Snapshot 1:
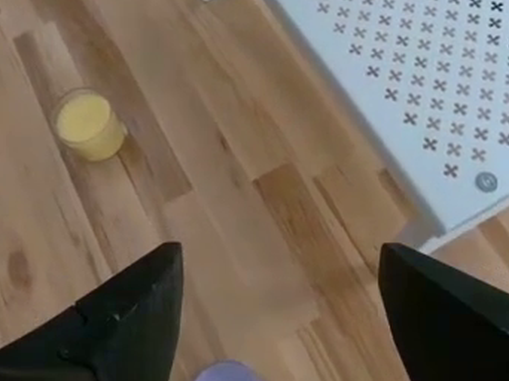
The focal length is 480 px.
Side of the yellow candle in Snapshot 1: left.
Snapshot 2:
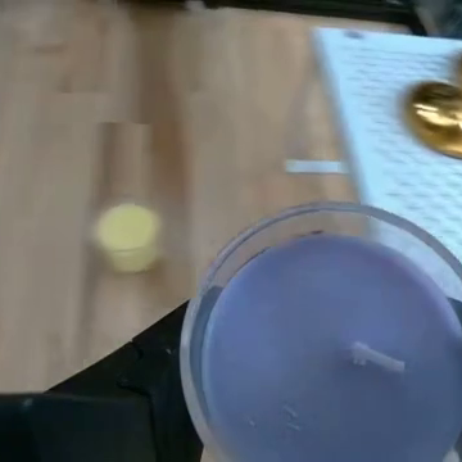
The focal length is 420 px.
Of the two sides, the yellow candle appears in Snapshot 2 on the left.
